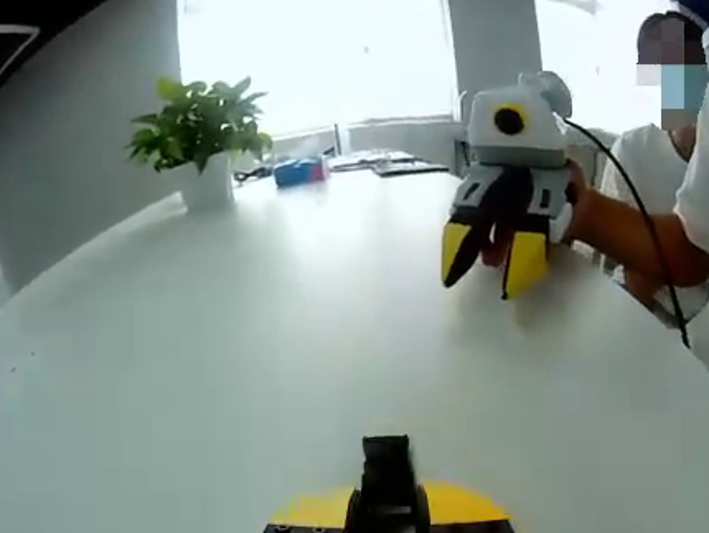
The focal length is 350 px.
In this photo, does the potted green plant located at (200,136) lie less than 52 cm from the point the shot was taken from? No.
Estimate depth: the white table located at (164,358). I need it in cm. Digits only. 23.0
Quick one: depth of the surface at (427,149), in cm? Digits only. 212.0
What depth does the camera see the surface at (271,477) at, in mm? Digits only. 130
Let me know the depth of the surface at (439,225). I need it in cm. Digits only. 41.9
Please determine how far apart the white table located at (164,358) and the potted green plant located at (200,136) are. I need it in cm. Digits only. 64.4
